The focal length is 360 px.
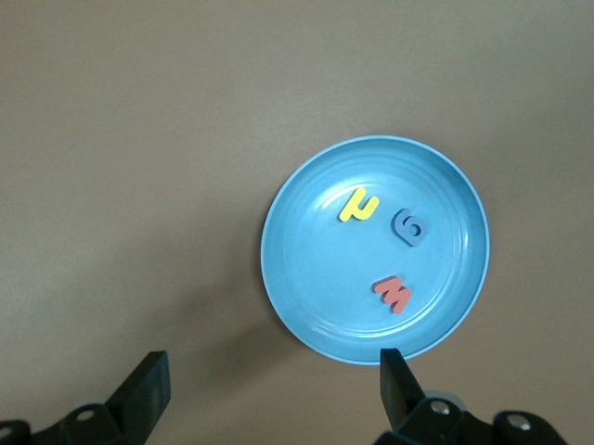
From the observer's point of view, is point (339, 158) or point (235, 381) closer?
point (339, 158)

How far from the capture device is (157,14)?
0.952ft

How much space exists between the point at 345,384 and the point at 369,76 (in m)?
0.282

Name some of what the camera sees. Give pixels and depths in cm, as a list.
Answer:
- blue plate (306, 306): 31.7 cm
- blue letter (409, 225): 31.5 cm
- yellow letter (355, 204): 30.9 cm

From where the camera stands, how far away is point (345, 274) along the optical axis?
32.2cm

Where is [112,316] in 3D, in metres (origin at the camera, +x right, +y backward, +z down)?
(-0.163, -0.313, 0.081)

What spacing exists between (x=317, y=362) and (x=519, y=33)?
349 millimetres

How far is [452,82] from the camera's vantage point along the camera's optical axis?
31.6 cm

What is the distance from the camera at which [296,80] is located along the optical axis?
305 millimetres

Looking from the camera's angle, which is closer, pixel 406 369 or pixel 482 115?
pixel 406 369

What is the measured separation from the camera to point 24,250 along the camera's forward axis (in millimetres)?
301

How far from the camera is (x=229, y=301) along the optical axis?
32.0 centimetres

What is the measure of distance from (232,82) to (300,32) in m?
0.071

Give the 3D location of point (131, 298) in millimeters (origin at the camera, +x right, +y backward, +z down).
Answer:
(-147, -313, 65)

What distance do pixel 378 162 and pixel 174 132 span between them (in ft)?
0.575

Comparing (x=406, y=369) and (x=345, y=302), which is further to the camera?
(x=345, y=302)

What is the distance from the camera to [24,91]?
28.8cm

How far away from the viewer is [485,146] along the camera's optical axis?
1.065 ft
